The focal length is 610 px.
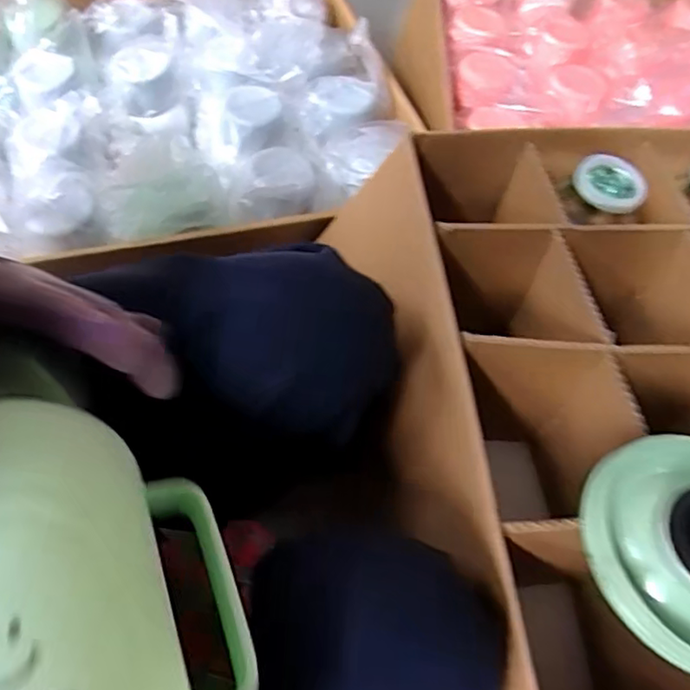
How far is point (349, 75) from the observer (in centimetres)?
80.5

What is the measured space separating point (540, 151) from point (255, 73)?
14.84 inches

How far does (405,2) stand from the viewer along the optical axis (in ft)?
4.374

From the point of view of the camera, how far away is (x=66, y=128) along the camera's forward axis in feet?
2.159

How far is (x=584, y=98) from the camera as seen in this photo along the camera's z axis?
0.864m

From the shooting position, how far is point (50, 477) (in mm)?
231

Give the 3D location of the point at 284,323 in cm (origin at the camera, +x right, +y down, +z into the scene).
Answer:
(-3.7, -1.5, 35.4)

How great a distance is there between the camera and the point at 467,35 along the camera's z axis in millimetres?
889

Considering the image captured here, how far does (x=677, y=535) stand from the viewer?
0.388 meters

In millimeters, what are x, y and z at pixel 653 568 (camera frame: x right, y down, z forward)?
(173, 123, 390)

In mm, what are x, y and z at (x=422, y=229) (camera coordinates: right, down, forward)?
(60, -97, 487)

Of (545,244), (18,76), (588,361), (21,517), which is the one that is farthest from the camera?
(18,76)

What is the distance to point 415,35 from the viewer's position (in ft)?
4.385

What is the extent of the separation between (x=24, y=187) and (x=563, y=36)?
0.822m

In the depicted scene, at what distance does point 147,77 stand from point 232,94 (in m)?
0.121

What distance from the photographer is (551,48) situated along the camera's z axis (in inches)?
36.28

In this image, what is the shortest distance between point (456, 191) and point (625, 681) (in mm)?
433

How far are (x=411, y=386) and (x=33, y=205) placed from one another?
17.68 inches

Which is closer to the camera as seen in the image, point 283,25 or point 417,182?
point 417,182

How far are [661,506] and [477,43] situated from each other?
0.736 m

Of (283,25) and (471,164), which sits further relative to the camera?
(283,25)

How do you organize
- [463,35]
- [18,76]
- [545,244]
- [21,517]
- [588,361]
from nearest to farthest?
[21,517]
[588,361]
[545,244]
[18,76]
[463,35]
